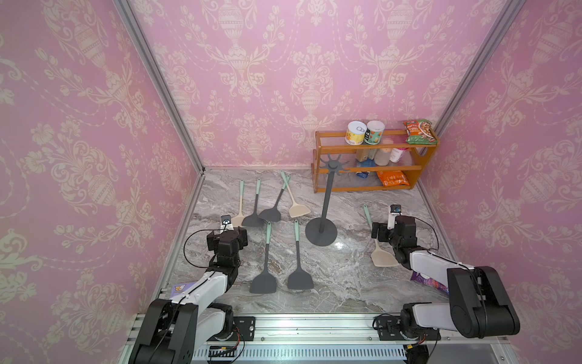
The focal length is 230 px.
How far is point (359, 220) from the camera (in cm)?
102.4
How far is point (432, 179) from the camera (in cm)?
114.0
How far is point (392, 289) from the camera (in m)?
0.836
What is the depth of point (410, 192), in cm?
112.7
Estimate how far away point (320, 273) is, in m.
0.876
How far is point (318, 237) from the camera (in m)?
0.973
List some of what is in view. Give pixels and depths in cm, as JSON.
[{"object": "mint grey solid spatula", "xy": [301, 279], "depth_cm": 83.5}, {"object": "mint grey ladle", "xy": [265, 282], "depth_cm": 85.5}, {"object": "pink lid white jar", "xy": [382, 156], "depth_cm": 100.7}, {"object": "yellow pineapple can", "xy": [355, 135], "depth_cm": 87.6}, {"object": "white pink bottle", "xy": [396, 152], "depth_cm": 98.5}]
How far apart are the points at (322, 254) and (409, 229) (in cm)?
35.6
